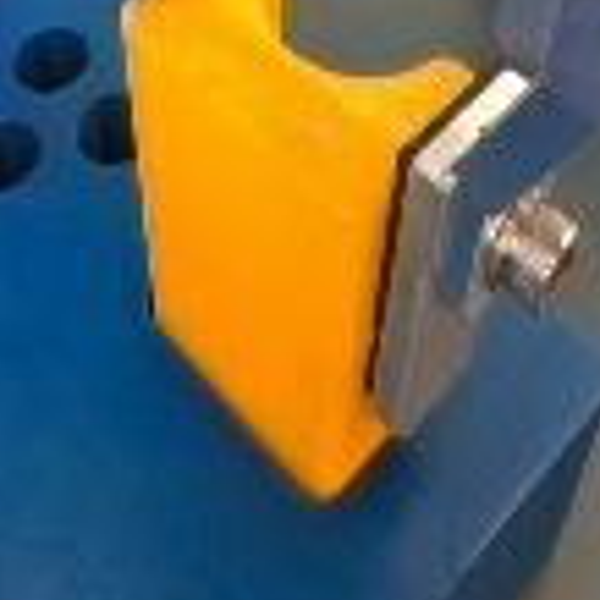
Say which is nearer to the lens: the surface at (266, 311) or the surface at (514, 151). Answer in a sentence.
=> In the depth comparison of the surface at (266, 311) and the surface at (514, 151), the closer one is the surface at (514, 151).
Find which of the surface at (2, 575) and the surface at (597, 244) lies farther from the camera. Answer in a sentence.
=> Of the surface at (2, 575) and the surface at (597, 244), the camera is farther from the surface at (597, 244).
Range to the surface at (35, 239)? Answer in a sentence.
=> The distance from the camera to the surface at (35, 239) is 18.2 centimetres.
